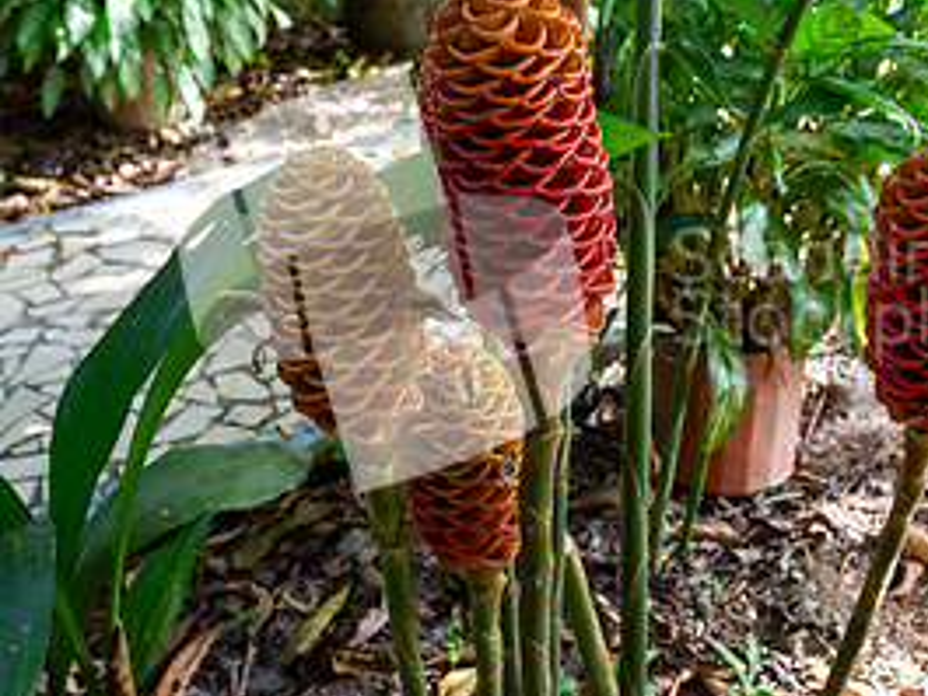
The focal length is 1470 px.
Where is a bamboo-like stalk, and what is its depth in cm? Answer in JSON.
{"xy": [649, 208], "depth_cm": 87.4}
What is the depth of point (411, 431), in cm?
76.3
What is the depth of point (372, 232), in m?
0.699
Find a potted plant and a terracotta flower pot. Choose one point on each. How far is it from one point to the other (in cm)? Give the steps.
Potted plant: pixel (803, 148), depth: about 150.3 cm
Terracotta flower pot: pixel (751, 435), depth: about 158.2 cm
Gap in the image plane: about 30.6 cm
Depth gap = 158.2 - 150.3 = 7.9 cm
Total distance = sqrt(gap in the image plane^2 + depth gap^2) = sqrt(30.6^2 + 7.9^2) = 31.6 cm
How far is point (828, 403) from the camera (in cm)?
182.7
